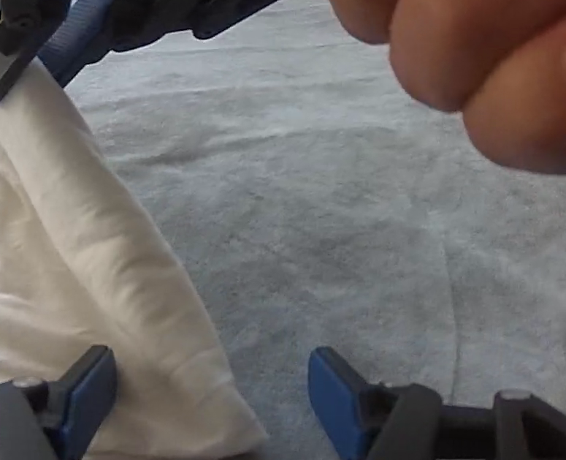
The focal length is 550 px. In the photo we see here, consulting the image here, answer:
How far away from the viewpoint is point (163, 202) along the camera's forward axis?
22.4 cm

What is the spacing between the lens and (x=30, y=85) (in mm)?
156

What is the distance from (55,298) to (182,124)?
12.5cm

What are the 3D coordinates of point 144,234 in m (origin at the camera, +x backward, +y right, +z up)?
(-0.154, -0.040, -0.001)

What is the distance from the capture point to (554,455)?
78 millimetres

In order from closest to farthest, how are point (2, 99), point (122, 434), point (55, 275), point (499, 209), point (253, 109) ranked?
1. point (122, 434)
2. point (2, 99)
3. point (55, 275)
4. point (499, 209)
5. point (253, 109)

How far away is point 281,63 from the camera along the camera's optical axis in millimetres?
337

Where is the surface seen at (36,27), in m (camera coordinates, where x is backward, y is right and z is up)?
(-0.135, -0.068, 0.058)

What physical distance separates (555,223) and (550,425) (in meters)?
0.185

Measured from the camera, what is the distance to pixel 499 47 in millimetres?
67

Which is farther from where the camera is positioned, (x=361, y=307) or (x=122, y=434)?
(x=361, y=307)

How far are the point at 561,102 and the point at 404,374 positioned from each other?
0.129m

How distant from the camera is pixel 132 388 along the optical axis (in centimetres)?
14.2

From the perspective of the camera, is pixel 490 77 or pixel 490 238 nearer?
pixel 490 77

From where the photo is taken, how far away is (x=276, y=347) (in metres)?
0.178

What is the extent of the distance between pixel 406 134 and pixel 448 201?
0.184ft

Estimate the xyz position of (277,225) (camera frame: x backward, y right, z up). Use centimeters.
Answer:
(-22.0, -0.2, 0.2)

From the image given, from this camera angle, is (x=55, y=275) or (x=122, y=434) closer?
(x=122, y=434)

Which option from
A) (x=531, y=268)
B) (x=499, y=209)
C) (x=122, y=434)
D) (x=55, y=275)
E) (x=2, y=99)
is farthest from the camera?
(x=499, y=209)

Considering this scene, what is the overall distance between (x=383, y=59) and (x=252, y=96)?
0.116m

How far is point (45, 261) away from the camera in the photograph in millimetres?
185

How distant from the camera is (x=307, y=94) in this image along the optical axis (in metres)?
0.308

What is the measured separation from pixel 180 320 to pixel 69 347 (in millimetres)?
43
